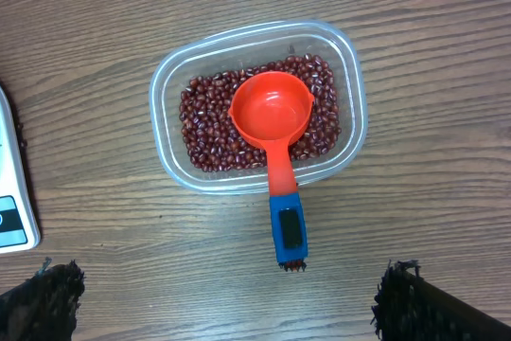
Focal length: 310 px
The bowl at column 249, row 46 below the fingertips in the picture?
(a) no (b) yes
a
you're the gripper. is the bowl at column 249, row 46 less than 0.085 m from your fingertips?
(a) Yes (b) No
b
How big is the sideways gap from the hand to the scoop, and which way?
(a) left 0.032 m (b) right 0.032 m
b
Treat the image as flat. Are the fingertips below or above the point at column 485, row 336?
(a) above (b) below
a
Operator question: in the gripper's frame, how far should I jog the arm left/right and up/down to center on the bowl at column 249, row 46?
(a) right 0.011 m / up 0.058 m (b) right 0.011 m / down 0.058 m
a
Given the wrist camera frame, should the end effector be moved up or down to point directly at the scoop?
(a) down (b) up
b
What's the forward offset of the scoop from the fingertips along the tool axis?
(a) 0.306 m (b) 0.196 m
b
